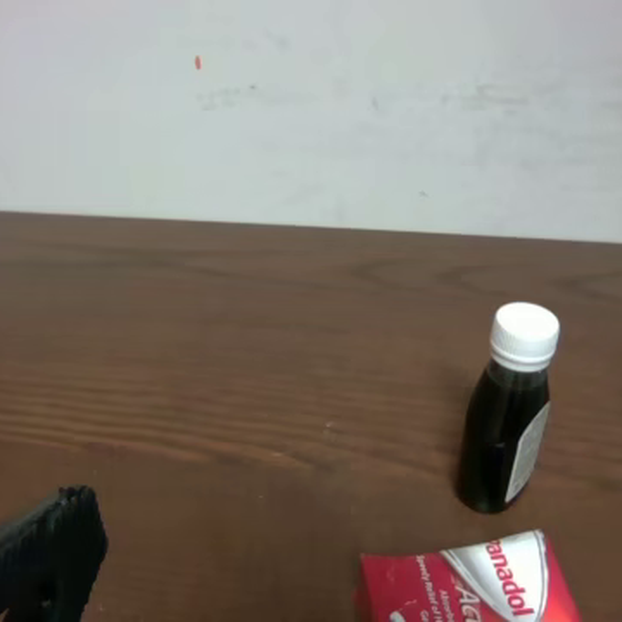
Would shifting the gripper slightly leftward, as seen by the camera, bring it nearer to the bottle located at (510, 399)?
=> no
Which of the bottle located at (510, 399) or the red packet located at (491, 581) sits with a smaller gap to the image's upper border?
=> the bottle
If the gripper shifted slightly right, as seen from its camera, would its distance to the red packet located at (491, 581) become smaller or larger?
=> smaller
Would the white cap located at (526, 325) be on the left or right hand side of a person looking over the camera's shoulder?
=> right
